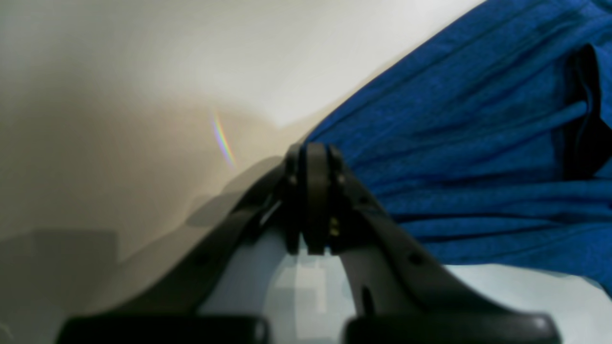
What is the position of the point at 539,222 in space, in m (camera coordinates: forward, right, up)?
(0.153, 0.136, -0.029)

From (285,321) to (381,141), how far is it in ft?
0.342

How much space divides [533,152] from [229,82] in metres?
0.185

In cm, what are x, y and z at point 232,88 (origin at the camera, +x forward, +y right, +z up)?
(13.1, -4.0, 4.3)

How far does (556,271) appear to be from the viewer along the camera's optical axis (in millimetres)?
153

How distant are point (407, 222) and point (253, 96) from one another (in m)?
0.102

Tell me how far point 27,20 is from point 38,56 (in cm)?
1.8

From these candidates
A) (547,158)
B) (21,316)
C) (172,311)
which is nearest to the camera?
(172,311)

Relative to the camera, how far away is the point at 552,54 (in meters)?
0.168

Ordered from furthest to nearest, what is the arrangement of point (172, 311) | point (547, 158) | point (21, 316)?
point (547, 158) → point (21, 316) → point (172, 311)

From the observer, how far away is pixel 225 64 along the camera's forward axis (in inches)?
5.18

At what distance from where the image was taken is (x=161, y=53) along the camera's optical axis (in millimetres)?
125

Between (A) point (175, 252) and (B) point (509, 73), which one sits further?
(B) point (509, 73)

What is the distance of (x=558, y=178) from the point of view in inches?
6.29

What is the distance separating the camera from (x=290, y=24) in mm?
141

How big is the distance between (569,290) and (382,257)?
177 mm

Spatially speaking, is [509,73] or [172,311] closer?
[172,311]

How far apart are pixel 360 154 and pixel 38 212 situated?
14.8cm

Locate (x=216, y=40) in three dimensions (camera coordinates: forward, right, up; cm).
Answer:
(13.2, -4.8, 6.8)

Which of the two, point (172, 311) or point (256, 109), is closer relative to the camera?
point (172, 311)

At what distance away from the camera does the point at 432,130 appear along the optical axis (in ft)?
0.493

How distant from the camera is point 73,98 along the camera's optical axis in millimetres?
115

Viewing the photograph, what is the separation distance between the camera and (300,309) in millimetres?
127
